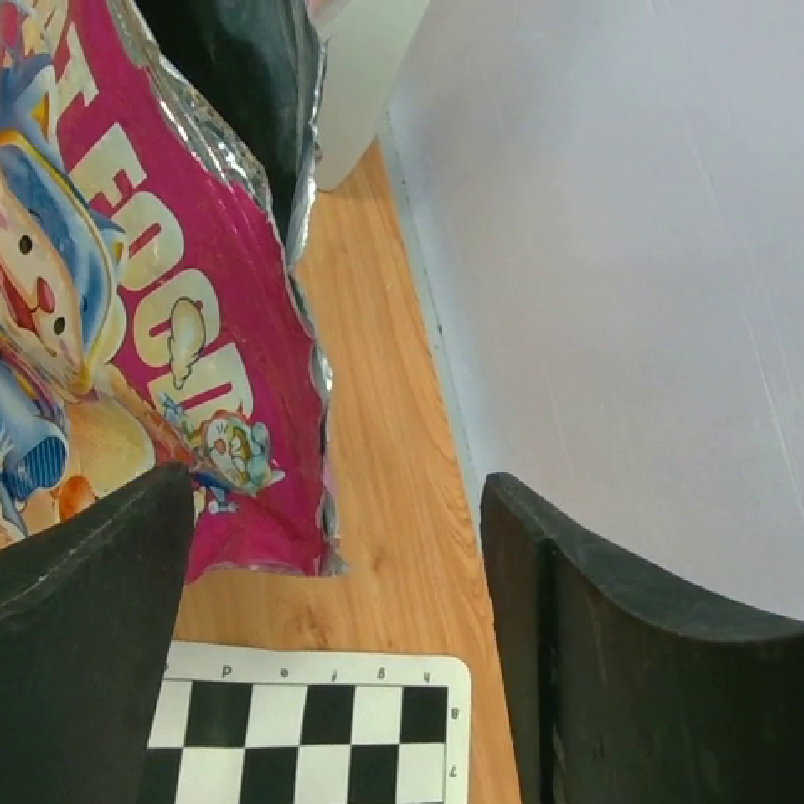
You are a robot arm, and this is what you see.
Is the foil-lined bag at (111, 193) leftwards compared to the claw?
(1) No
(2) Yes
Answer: 2
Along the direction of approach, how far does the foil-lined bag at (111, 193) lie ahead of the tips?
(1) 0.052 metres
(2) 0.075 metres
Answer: 2
